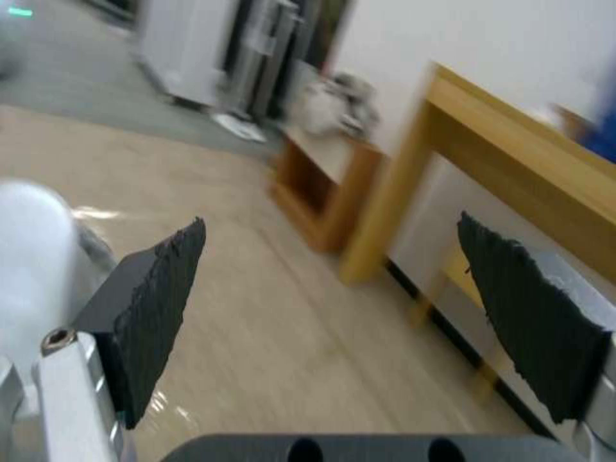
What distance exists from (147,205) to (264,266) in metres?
0.466

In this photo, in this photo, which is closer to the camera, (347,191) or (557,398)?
(557,398)

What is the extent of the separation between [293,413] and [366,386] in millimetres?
316

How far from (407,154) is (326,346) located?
0.702 metres

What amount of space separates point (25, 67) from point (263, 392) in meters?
1.619

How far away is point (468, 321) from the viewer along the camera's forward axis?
1541 mm

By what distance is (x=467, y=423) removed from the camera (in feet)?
3.829

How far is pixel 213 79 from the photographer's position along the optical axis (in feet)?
6.816

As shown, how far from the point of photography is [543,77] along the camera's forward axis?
1338 millimetres

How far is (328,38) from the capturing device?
245.6 centimetres

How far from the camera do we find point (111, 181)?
113.9 centimetres

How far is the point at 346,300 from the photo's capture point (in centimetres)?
136.9

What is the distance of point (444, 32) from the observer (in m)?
1.603

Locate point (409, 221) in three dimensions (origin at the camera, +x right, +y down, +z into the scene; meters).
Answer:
(0.576, -0.042, 1.782)

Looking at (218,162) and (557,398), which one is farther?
(218,162)

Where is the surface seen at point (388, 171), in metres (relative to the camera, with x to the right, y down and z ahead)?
(0.348, -0.196, 1.362)

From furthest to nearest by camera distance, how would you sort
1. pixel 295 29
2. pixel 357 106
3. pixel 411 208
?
pixel 295 29 > pixel 411 208 > pixel 357 106

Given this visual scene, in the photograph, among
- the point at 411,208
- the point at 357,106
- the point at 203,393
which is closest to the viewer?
the point at 203,393

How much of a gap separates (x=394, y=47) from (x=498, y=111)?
829 mm

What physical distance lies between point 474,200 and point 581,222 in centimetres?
46.5

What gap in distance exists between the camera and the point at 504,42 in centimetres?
143.0

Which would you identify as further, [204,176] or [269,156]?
[269,156]

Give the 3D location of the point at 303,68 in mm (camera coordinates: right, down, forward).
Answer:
(-46, -1008, 2589)
